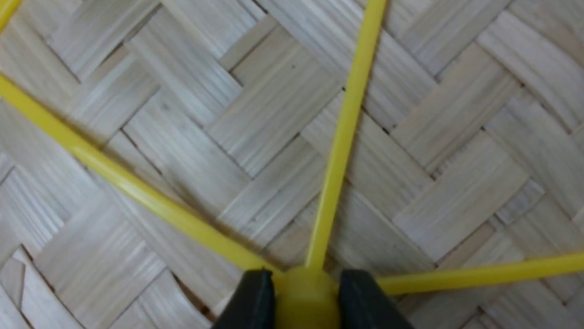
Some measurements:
[request] point (141, 321) further than 3 inches from cam
Return a boolean.
[reply] true
[request] Which of these is closer to the viewer: point (518, 53) or point (241, 318)?
[reply] point (241, 318)
[request] Say whether point (513, 284) is located less than 10 inches from the camera that shot this. Return a boolean.
[reply] true
[request] What is the distance between the camera and point (152, 257), in inches?
[reply] 4.9 inches
[request] Is point (76, 27) at less than 2.9 inches from the camera? Return a boolean.
[reply] false
[request] Depth reading at point (238, 56), in inches?
[reply] 4.8 inches
[request] Please determine how far apart point (238, 56) and point (241, 318) are. Use inches.
[reply] 2.3 inches
